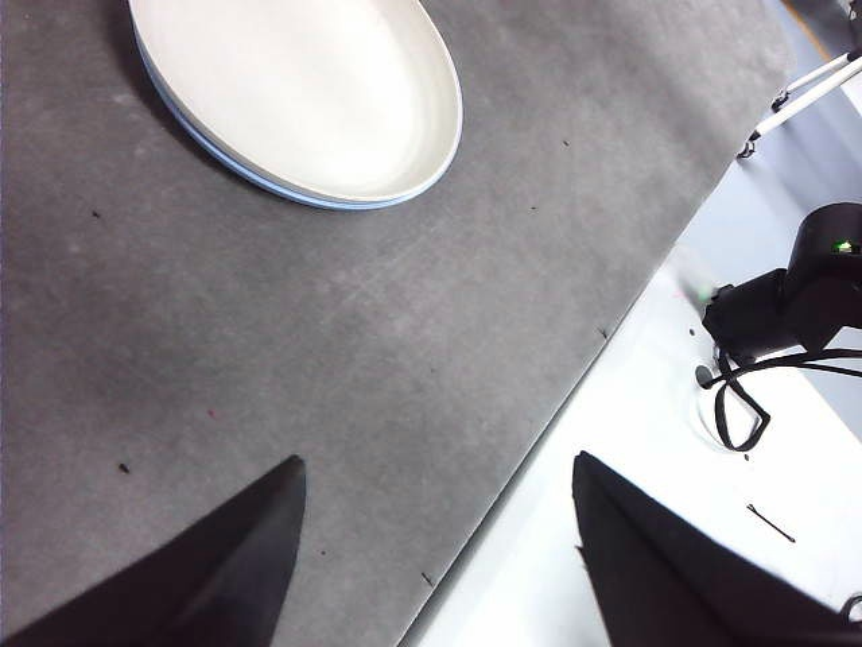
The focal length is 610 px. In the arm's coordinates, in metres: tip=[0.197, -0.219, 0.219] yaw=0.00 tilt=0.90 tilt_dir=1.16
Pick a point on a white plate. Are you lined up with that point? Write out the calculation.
White plate: at (327, 100)
Where the gripper would land if it went straight down: (250, 554)
Error right in the image ≈ 0.009 m
Error up in the image ≈ 0.263 m
Image right, in the arm's axes = (cos(yaw), sin(yaw)) = (cos(0.00), sin(0.00)) = (1.000, 0.000)
Image up, in the arm's axes = (-sin(yaw), cos(yaw)) = (0.000, 1.000)
Move = error right × image right + error up × image up = 0.009 × (1.000, 0.000) + 0.263 × (0.000, 1.000) = (0.009, 0.263) m
Target = tip + move = (0.197, -0.219) + (0.009, 0.263) = (0.206, 0.044) m
Length of the move = √(0.009² + 0.263²) = 0.263 m
Lined up (within 0.02 m)? 0.263 ≥ 0.02, so no
